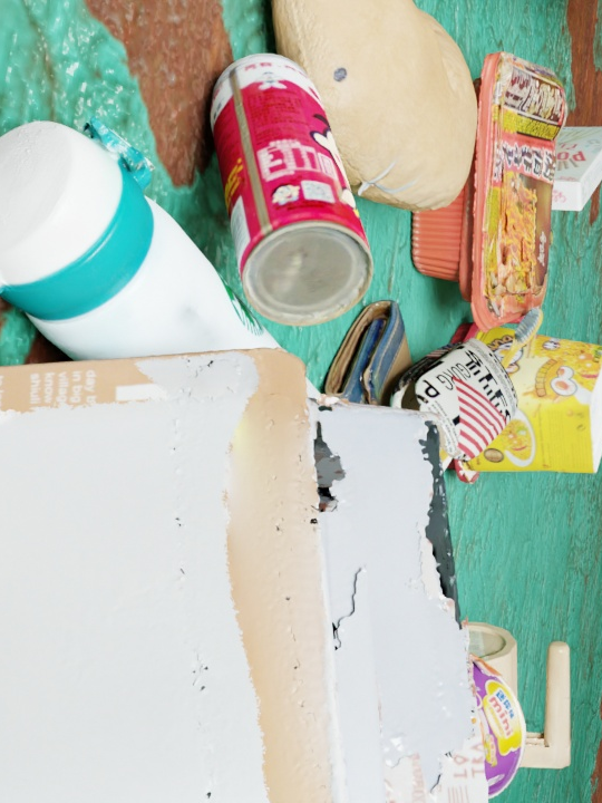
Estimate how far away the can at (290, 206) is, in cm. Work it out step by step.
Opposite edges: (262, 53), (317, 325)
True size: about 12.1 cm
Apparent size = sqrt((317 - 262)^2 + (325 - 53)^2) = 278 px
Focal length: about 1020 px
Depth = focal length * true size / apparent size = 1020 * 12.1 / 278 = 44.4 cm
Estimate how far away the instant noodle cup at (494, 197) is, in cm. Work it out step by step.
Opposite edges: (506, 52), (475, 324)
True size: about 20.1 cm
Apparent size = sqrt((506 - 475)^2 + (324 - 52)^2) = 274 px
Depth = focal length * true size / apparent size = 1020 * 20.1 / 274 = 74.8 cm
